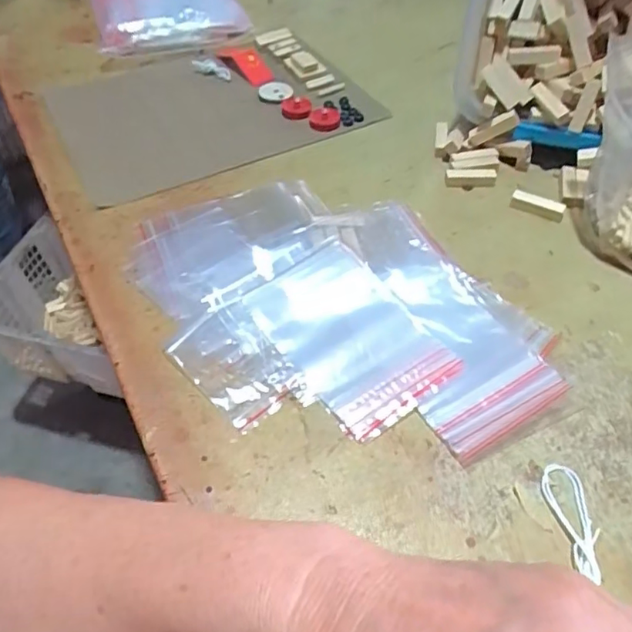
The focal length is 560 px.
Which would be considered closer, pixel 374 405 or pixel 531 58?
pixel 374 405

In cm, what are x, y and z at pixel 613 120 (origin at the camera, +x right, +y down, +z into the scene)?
(22.9, -15.1, 43.0)

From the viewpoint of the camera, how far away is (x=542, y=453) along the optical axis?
31.2 cm

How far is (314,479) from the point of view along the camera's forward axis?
0.305m

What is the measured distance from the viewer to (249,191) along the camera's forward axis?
47.4 cm

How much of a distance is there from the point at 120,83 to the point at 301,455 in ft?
1.549

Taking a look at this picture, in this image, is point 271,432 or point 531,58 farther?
point 531,58

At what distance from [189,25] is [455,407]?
57.4 centimetres

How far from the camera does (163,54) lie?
2.362 ft

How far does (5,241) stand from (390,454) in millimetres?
1105

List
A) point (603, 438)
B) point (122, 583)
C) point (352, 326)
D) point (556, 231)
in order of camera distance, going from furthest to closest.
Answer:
point (556, 231)
point (352, 326)
point (603, 438)
point (122, 583)

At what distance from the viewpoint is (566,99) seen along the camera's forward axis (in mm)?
448

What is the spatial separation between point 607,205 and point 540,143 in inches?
3.44

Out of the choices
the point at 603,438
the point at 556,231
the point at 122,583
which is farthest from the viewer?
the point at 556,231

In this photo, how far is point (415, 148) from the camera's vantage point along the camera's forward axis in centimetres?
50.4

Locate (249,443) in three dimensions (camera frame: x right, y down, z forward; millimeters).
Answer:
(-38, 73, 320)

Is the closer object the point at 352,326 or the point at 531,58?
the point at 352,326

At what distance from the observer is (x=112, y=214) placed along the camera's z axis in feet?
1.491

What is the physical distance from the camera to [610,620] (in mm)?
143

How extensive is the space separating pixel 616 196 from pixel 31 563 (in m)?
0.440

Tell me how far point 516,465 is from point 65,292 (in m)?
0.950

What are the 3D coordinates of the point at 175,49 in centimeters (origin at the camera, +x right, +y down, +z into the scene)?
(-18.5, -35.0, 73.4)

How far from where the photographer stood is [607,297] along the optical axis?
387 mm
